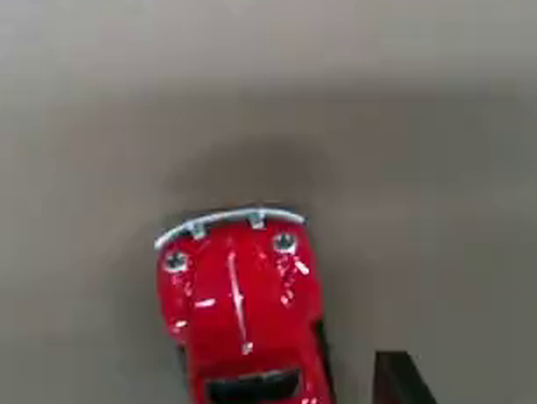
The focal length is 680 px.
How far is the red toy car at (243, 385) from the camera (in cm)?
19.2
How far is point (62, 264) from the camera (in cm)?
21.1
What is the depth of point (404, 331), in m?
0.212
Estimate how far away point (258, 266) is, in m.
0.186
